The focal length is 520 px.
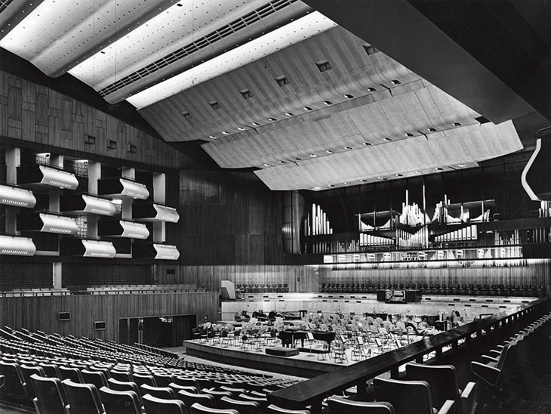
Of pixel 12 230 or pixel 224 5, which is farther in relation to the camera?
pixel 12 230

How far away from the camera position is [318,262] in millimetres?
24250

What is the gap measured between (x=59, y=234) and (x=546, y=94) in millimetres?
16870

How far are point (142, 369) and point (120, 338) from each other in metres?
12.6

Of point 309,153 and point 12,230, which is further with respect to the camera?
point 309,153

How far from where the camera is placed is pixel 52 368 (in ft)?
17.8

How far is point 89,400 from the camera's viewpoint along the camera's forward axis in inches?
156

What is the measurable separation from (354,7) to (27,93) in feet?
53.4

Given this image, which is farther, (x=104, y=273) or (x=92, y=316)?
(x=104, y=273)

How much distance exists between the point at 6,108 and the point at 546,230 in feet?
60.0

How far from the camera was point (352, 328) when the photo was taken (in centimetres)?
1405

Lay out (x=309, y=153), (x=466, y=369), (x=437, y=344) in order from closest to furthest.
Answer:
(x=437, y=344), (x=466, y=369), (x=309, y=153)

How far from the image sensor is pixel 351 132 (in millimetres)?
17500

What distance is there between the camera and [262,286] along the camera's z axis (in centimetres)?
2380

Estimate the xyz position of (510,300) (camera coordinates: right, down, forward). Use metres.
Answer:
(8.14, 3.23, 18.03)

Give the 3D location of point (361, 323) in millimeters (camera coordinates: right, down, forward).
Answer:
(2354, 3204, 14305)

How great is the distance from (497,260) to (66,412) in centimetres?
1837

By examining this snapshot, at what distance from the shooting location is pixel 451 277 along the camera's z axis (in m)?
21.0

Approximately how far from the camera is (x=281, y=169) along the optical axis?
72.7 ft

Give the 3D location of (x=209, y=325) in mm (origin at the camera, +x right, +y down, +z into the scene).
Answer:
(-2152, 3874, 16969)

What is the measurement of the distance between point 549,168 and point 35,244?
16.3 m

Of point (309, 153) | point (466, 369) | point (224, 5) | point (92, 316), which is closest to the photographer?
point (466, 369)

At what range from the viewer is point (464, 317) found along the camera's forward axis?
1703 centimetres
